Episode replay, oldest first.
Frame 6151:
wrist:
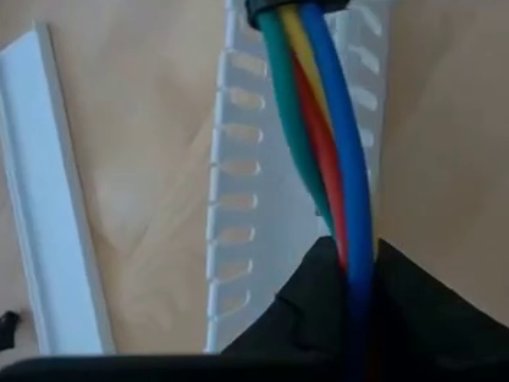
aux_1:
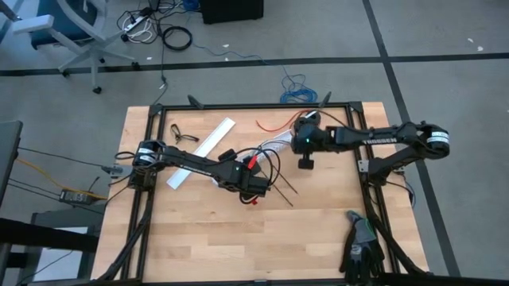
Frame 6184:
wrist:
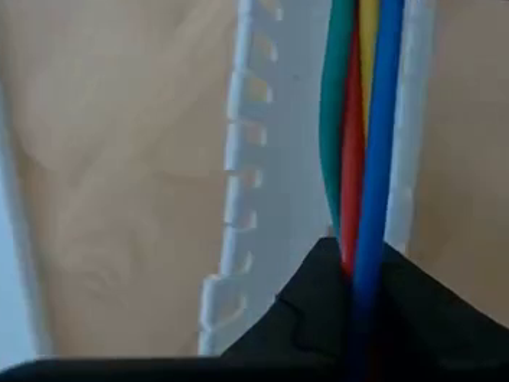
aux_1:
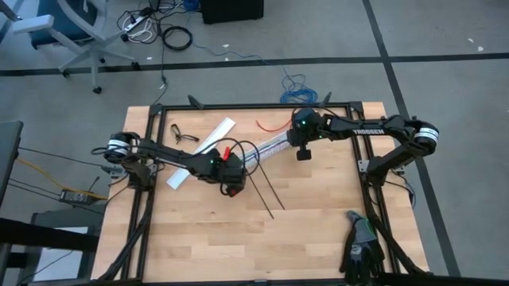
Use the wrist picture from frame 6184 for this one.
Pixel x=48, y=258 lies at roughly 8.1 inches from the camera.
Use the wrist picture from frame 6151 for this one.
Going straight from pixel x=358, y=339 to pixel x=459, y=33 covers 5.5 inches.
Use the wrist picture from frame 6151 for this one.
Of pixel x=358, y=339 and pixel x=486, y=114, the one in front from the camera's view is pixel x=358, y=339.
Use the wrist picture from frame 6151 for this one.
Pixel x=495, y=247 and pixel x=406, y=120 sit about 2.4 inches from each other.
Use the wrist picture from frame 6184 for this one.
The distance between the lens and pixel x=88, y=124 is 7.8 inches.
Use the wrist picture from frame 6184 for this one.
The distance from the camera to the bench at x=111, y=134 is 7.7 inches.
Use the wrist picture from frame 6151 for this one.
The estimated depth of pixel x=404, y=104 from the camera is 7.2 inches.
